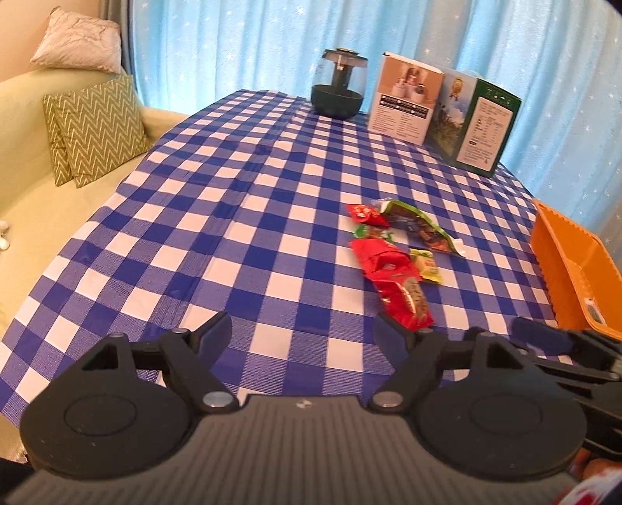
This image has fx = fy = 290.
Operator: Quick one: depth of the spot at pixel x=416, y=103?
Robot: 53.8 cm.
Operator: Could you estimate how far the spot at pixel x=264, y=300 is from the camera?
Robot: 23.2 cm.
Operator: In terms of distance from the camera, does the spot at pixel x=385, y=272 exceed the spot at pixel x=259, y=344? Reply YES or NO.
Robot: YES.
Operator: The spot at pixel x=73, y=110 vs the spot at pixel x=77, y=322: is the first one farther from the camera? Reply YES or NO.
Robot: YES.
